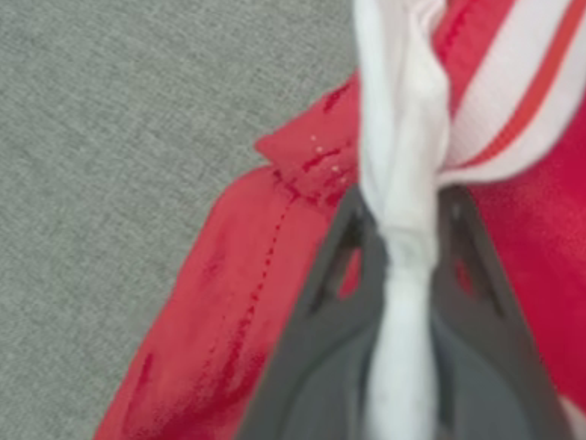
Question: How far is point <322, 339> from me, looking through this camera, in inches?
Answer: around 3.0 inches

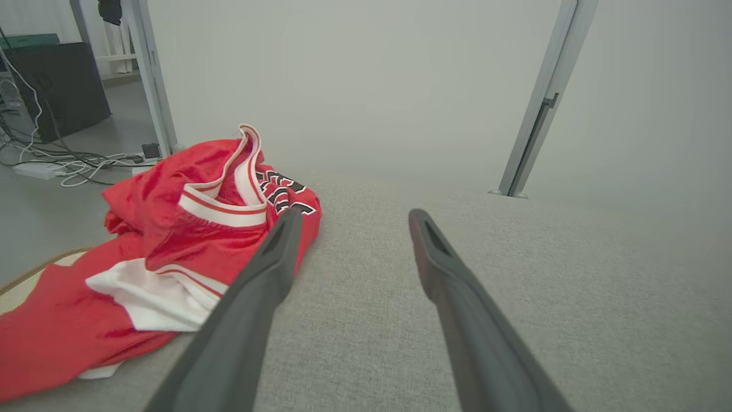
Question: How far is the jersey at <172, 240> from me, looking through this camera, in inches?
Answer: around 8.4 inches

